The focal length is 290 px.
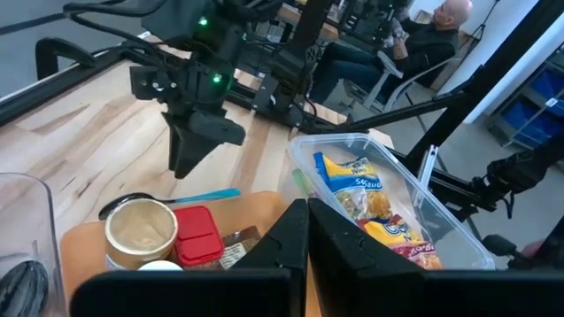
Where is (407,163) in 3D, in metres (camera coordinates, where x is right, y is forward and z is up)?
(0.319, 0.722, -0.012)

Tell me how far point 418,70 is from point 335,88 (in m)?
0.71

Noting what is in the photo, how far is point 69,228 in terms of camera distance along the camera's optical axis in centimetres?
33.6

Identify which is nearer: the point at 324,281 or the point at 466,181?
the point at 324,281

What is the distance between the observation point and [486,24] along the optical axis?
11.976ft

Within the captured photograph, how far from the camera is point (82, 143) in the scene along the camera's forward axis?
0.43 m

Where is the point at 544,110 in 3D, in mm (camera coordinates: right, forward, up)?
(3282, 3525, 605)

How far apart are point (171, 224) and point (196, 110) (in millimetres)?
136

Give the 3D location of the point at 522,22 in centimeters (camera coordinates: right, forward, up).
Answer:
(44.4, 52.1, 25.1)

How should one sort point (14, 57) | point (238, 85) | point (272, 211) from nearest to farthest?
point (272, 211)
point (238, 85)
point (14, 57)

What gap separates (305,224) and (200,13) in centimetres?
27.5

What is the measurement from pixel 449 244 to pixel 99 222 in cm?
43.0

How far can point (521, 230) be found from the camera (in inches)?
99.05

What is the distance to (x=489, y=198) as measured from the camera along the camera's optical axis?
2.455 ft

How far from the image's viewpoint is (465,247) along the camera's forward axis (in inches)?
14.68

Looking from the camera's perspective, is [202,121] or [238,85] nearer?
[202,121]

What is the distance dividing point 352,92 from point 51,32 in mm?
2376

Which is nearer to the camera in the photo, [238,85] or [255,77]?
[238,85]

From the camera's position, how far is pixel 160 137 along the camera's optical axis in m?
0.51

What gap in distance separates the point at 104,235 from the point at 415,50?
2.34 meters

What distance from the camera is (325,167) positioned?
0.38 meters

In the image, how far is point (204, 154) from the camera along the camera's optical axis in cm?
36.9

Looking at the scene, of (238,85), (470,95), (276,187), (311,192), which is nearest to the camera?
(311,192)
